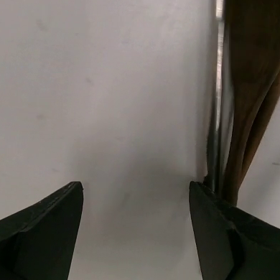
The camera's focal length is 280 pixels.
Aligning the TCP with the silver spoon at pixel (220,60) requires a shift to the right.
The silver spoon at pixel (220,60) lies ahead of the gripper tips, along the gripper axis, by 1.2 in.
